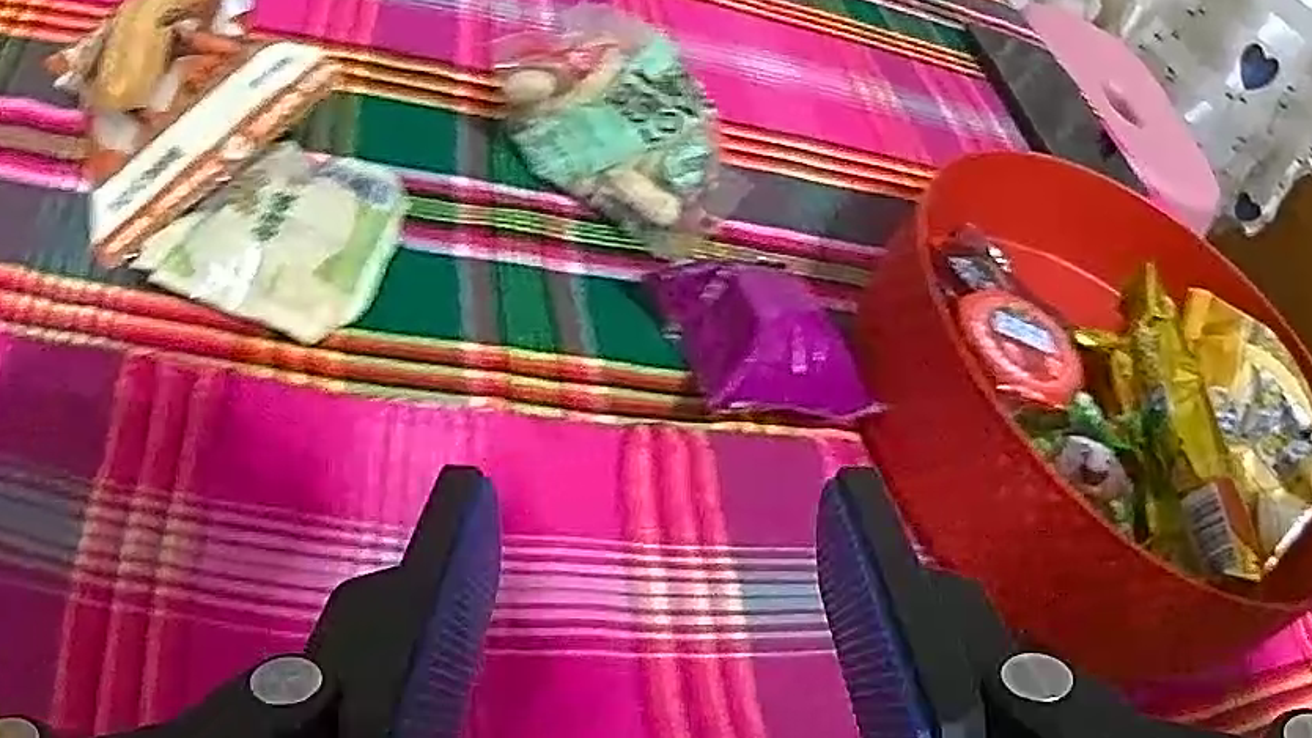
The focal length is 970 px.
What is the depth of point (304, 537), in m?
0.216
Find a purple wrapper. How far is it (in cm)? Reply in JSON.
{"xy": [755, 339], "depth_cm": 27.4}
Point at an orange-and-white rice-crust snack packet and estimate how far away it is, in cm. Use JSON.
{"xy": [180, 92], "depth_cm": 25.0}
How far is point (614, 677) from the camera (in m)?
0.217
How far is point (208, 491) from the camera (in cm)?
21.4
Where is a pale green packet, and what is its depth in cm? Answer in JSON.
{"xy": [293, 254], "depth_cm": 25.3}
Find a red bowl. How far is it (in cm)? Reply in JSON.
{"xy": [974, 488], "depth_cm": 25.9}
